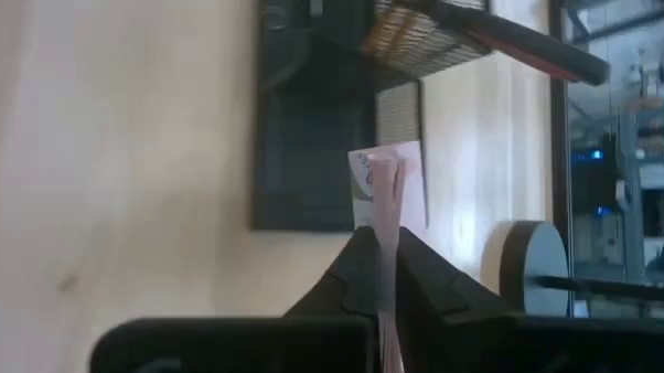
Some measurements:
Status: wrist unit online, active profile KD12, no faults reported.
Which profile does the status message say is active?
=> The active profile is KD12.
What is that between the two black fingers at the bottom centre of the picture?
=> A thin, pale pink strip
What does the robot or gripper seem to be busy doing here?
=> Gripping or moving a thin pink item
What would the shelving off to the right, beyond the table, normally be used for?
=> It is normally used for storing things and keeping them off the floor.
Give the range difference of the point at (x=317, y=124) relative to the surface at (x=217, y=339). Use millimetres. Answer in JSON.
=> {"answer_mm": 221}
